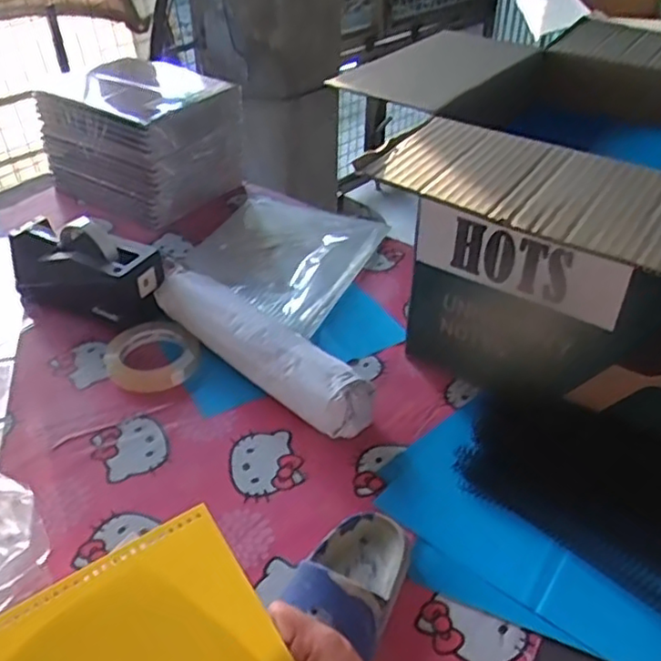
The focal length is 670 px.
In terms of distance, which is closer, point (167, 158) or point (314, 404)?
point (314, 404)

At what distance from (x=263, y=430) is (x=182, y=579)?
304mm

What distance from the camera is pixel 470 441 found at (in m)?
0.691

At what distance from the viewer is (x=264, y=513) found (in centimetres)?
63.5

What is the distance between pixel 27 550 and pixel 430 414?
408 millimetres

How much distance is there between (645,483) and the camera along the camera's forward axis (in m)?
0.693

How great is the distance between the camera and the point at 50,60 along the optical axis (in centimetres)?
179.8

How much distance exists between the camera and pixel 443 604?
21.92 inches

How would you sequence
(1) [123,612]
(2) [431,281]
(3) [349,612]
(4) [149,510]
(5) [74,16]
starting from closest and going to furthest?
(1) [123,612], (3) [349,612], (4) [149,510], (2) [431,281], (5) [74,16]

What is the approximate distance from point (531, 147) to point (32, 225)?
64.7 cm

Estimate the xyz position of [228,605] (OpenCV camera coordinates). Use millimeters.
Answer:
(-65, 176, 428)

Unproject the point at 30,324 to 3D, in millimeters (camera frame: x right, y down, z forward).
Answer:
(-394, -8, 878)

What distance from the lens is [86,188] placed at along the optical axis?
3.700 feet

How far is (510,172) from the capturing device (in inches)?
20.83

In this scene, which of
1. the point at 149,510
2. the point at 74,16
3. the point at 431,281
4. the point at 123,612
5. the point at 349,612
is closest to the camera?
the point at 123,612

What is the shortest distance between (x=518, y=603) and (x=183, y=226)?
34.07 inches

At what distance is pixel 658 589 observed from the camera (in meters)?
0.565

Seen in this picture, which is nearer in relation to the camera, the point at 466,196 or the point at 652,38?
the point at 466,196

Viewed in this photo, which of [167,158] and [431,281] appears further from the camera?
[167,158]

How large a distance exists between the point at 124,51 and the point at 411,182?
1.736 metres

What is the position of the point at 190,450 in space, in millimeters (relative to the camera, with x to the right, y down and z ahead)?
(-145, 125, 696)

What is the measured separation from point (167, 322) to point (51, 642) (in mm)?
477

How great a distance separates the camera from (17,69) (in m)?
1.739
